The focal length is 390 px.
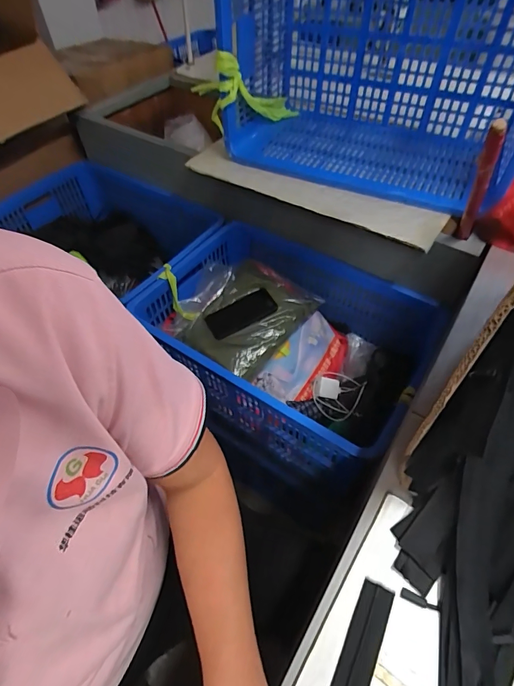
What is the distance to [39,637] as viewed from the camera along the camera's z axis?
27.0 cm

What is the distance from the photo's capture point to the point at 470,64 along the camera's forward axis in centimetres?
82.7

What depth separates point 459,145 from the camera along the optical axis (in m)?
0.92

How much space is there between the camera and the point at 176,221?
1165 millimetres

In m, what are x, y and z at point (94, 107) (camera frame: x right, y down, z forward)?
(-0.467, -0.676, 1.116)

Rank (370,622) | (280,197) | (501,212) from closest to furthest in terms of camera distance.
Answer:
(370,622)
(501,212)
(280,197)

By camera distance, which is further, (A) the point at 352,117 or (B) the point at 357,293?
(A) the point at 352,117

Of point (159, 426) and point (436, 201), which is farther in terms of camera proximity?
point (436, 201)

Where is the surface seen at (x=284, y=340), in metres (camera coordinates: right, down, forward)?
(0.068, -0.006, 0.939)

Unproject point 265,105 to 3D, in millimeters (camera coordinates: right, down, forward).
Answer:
(22, -577, 945)

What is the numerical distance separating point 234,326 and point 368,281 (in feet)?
1.08

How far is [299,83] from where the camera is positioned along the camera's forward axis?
1.00m

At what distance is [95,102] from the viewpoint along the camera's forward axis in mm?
1145

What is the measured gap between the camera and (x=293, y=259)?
3.138ft

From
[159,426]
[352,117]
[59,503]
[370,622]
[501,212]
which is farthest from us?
[352,117]

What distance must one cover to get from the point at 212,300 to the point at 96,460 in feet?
2.46

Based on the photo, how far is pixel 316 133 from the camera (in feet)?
3.30

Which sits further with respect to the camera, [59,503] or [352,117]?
[352,117]

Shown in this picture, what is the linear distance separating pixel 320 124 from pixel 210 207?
0.36 metres

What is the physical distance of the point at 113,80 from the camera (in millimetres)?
1273

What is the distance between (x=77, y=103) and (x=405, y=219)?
3.095ft

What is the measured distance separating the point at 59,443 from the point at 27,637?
14.9 centimetres

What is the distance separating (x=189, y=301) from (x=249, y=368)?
0.22 m
